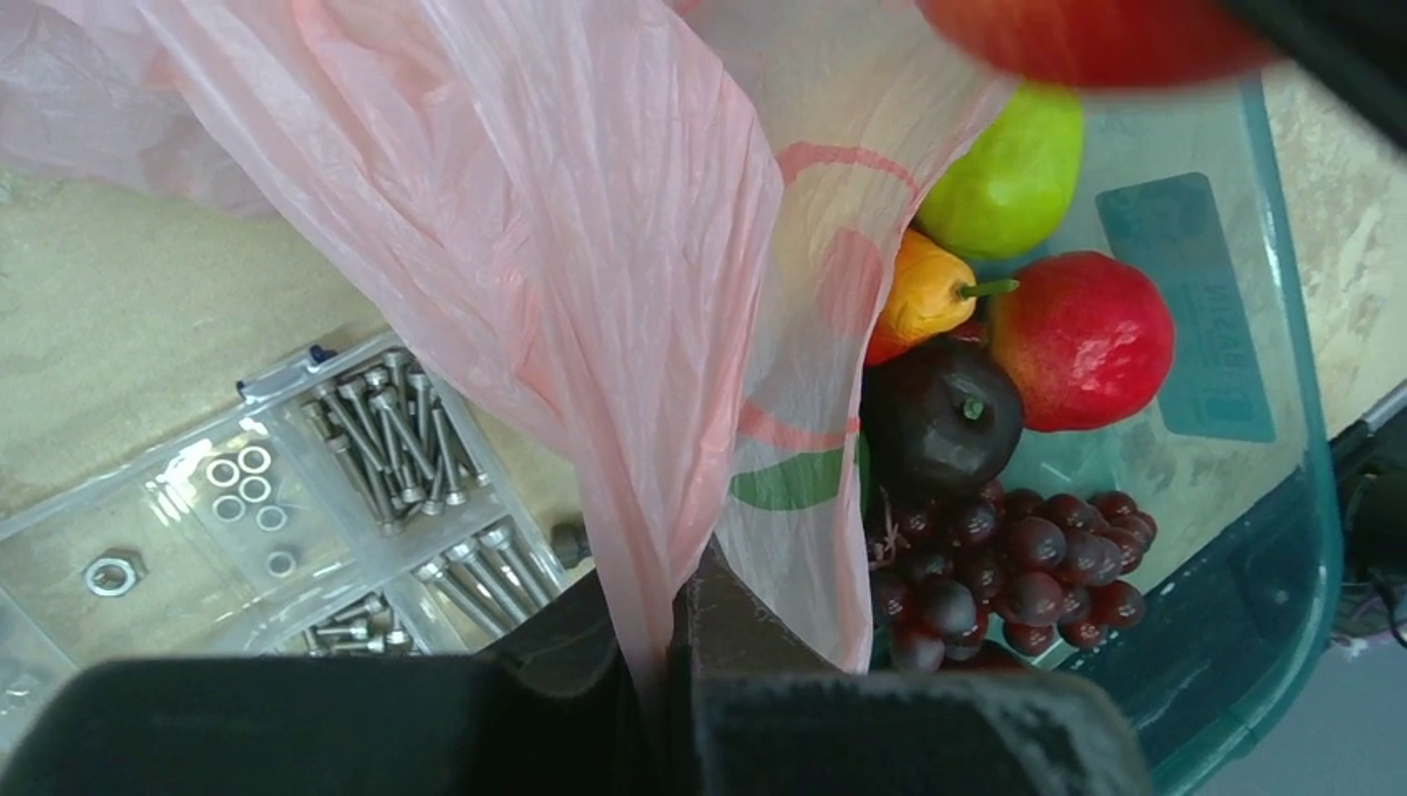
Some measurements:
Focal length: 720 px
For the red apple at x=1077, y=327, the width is 2.5 in.
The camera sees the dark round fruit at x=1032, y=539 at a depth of 10.7 in.
